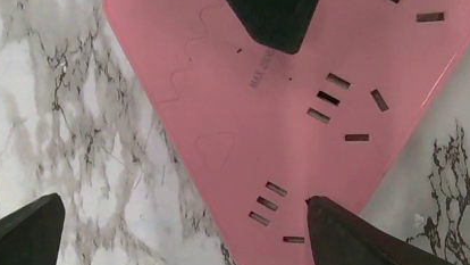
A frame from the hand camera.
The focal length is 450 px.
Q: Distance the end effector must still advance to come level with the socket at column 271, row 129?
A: About 21 mm
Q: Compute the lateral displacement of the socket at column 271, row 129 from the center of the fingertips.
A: 29 mm to the right
